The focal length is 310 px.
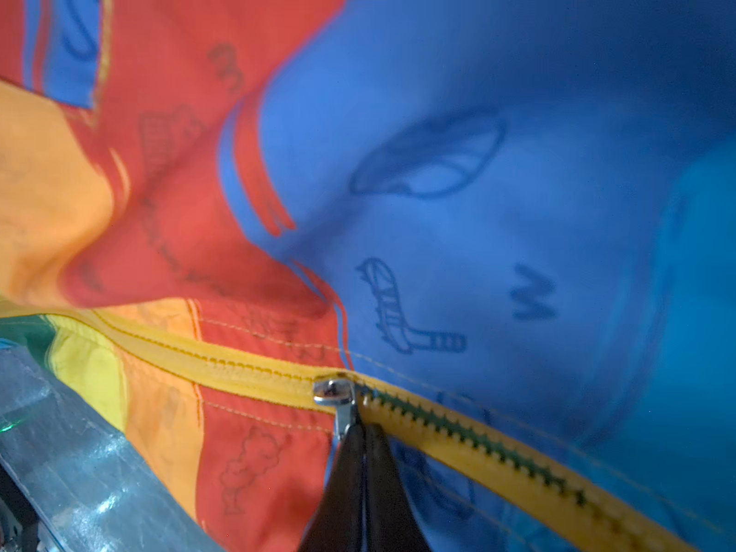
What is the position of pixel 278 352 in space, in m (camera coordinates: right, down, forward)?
(-0.028, 0.023, 0.098)

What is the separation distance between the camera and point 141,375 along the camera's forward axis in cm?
12.6

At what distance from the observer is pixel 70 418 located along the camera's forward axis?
18.8 centimetres

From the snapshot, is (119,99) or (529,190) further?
(119,99)

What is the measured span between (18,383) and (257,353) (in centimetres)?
23.5

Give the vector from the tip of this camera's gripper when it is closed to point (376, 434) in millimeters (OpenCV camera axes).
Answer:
(5, -7, -10)

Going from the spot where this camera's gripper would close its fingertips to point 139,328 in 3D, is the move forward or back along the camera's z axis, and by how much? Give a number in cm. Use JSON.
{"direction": "forward", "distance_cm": 2.6}

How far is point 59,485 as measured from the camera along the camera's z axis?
0.706 ft

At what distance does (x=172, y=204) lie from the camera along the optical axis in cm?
6.5

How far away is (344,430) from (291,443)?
0.93 inches

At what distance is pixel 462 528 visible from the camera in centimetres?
8.0

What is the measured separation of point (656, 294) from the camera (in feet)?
0.162

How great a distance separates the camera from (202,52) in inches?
2.36

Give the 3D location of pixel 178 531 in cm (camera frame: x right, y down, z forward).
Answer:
(-9.8, 12.3, 16.1)

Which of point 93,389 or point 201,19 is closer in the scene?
point 201,19

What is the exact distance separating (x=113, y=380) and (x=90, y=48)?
0.126 metres

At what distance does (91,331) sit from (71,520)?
0.586 feet

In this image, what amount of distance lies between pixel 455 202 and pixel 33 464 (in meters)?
0.345

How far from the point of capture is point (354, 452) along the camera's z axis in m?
0.080

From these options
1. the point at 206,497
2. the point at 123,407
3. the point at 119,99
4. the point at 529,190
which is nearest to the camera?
the point at 529,190

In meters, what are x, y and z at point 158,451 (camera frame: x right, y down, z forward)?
(-0.085, 0.066, 0.125)

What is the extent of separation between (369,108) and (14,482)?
40.1 centimetres

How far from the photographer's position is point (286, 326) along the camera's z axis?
0.307ft

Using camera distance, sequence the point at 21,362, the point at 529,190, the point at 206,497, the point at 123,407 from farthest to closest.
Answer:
1. the point at 21,362
2. the point at 123,407
3. the point at 206,497
4. the point at 529,190

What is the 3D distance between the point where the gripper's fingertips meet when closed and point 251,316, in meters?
0.049

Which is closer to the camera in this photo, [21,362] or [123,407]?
[123,407]

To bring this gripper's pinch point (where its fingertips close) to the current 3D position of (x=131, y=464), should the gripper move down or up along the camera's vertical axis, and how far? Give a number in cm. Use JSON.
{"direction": "down", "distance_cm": 4.8}
